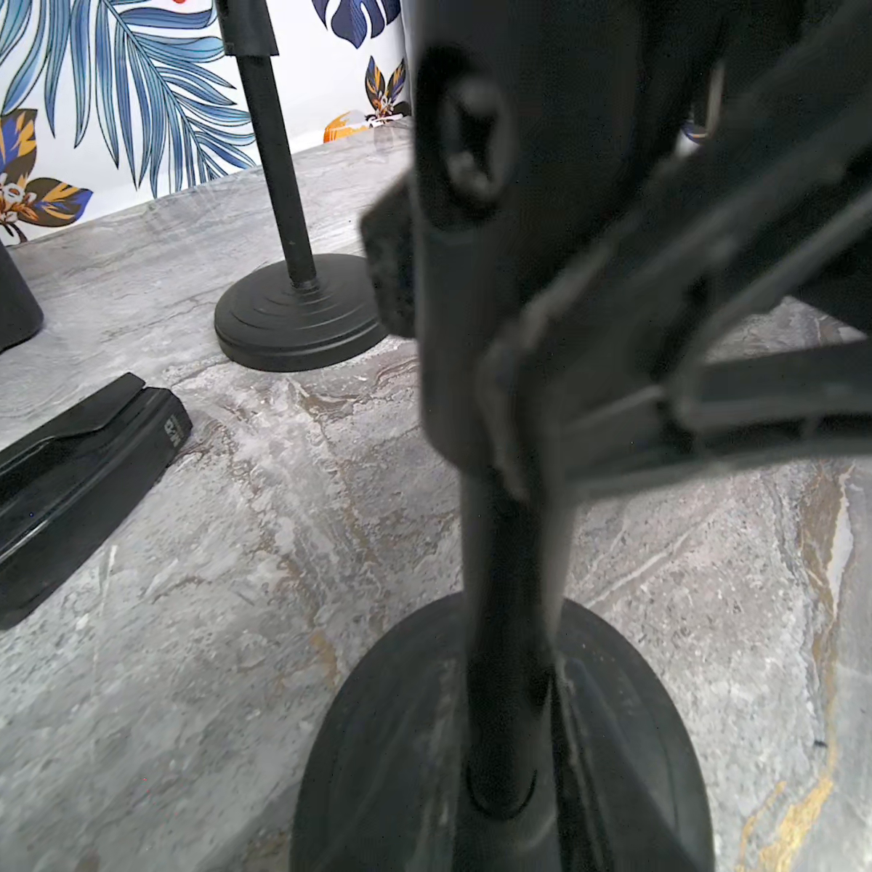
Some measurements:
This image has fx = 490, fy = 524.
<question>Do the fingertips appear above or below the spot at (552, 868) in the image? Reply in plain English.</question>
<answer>The fingertips appear above the spot at (552, 868) in the image.</answer>
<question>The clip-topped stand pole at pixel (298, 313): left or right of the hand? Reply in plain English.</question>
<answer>From what I can see, left.</answer>
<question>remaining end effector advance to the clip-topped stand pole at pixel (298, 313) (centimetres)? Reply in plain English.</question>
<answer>Approx. 22.6 centimetres.</answer>
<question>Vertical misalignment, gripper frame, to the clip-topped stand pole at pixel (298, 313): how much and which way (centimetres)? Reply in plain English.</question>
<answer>A correction of 0.5 centimetres up.</answer>
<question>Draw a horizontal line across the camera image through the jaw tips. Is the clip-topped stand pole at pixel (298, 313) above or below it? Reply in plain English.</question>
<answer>The clip-topped stand pole at pixel (298, 313) appears above the jaw tips in the camera image.</answer>
